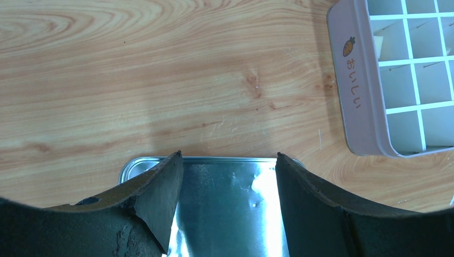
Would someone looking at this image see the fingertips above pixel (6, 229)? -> Yes.
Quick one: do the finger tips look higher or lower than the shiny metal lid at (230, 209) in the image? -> Higher.
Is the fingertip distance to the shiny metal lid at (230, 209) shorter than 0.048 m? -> No.
